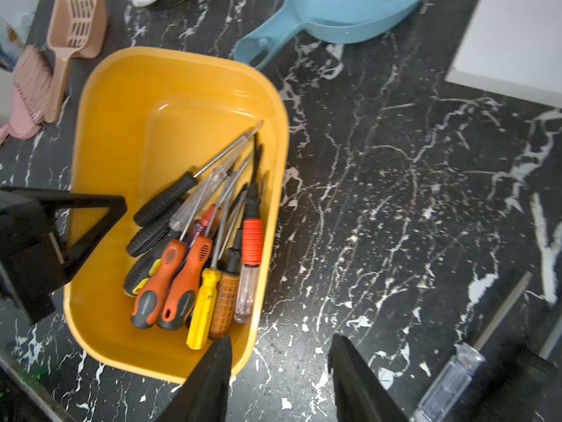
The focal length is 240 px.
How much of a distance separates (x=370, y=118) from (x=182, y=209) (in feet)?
0.66

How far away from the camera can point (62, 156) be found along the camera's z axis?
0.36m

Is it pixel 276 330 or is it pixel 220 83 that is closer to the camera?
pixel 220 83

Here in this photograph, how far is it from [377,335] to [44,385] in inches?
18.20

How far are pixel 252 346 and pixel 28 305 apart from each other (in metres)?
0.14

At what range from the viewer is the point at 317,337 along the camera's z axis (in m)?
0.23

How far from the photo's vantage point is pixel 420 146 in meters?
0.22

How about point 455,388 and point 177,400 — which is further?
point 455,388

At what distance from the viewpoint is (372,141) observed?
231 mm

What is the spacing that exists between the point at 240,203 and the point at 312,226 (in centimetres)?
7.6

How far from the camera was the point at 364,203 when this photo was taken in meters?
0.23

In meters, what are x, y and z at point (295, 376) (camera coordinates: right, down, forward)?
(0.014, 0.155, 0.235)

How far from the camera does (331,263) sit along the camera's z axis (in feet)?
0.77

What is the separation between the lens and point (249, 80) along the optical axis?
0.19 meters

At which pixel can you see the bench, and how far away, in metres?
[393, 182], 0.222 metres

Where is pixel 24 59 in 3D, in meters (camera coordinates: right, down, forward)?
(-0.421, -0.231, 0.392)

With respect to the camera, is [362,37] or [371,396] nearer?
[371,396]

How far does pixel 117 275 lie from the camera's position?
237 mm
